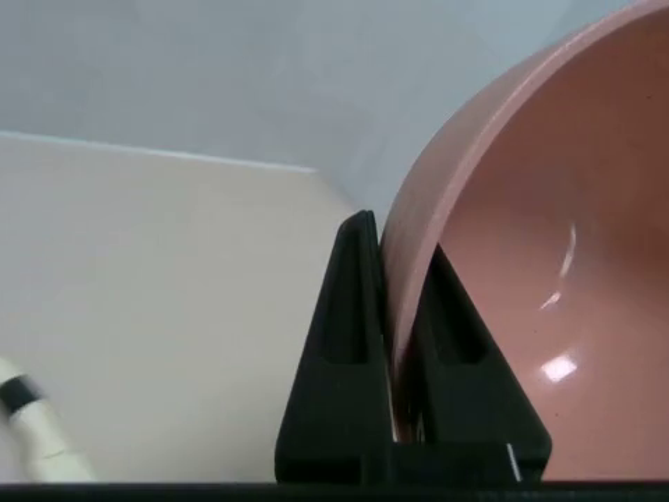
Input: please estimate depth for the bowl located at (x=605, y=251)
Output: 16.9 cm
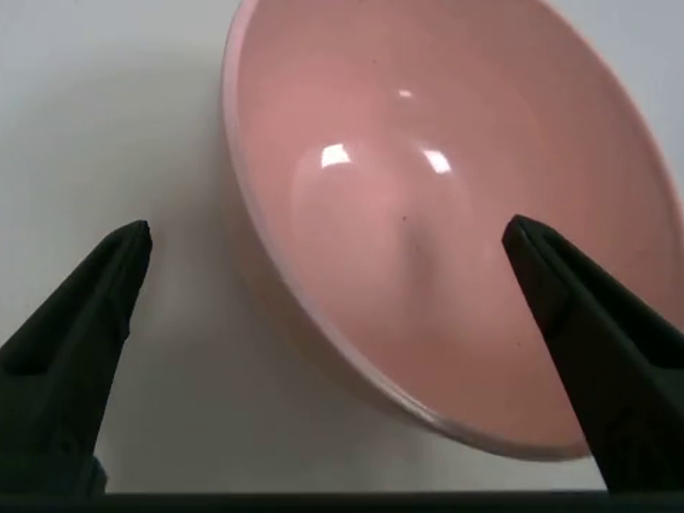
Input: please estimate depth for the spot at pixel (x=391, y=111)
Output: 19.6 cm
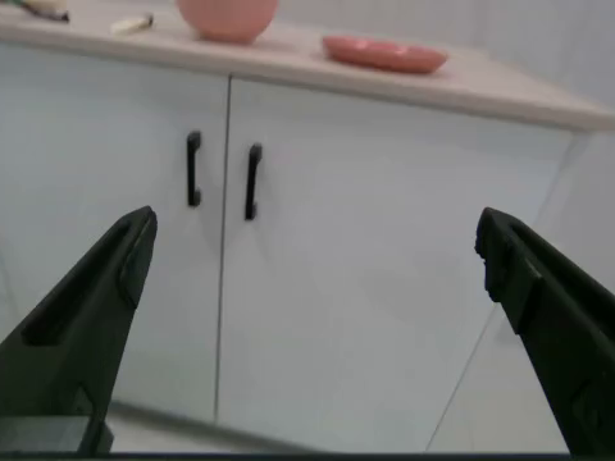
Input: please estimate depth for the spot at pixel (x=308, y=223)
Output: 55.1 cm
